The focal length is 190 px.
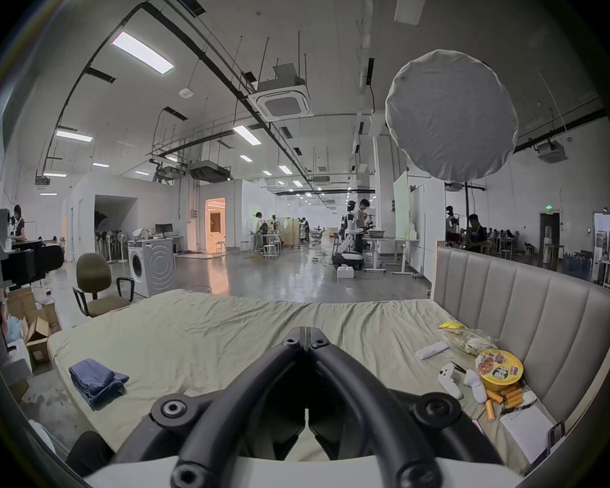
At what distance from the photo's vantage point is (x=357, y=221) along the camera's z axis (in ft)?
13.586

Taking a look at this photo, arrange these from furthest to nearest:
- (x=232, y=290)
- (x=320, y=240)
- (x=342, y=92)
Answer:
1. (x=320, y=240)
2. (x=342, y=92)
3. (x=232, y=290)

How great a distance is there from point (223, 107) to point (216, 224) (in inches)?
184.82

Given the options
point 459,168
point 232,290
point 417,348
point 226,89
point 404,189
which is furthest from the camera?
point 226,89

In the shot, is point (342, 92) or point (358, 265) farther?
point (342, 92)

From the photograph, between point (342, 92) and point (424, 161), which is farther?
point (342, 92)

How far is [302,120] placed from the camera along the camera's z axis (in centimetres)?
638.4

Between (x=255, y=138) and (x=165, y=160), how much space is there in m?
3.907

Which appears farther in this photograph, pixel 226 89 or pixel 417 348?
pixel 226 89

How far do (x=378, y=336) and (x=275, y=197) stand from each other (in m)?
7.852

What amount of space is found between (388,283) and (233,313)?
2.878 m

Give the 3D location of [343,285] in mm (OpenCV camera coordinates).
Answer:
(657, 705, 3182)

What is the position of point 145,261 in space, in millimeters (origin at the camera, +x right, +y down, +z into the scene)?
(-2219, 235, 2064)

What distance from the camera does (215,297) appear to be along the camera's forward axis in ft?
3.962

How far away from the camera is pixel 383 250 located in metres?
5.526

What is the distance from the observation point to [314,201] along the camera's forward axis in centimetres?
766.2

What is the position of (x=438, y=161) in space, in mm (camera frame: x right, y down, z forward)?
(846, -530, 952)

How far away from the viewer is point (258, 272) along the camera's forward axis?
14.258 feet

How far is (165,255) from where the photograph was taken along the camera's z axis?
95.74 inches

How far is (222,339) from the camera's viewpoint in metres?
0.701

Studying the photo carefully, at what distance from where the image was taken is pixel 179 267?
4600 mm

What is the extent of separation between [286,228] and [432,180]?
567.3 centimetres

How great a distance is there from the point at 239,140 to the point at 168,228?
448.1 cm
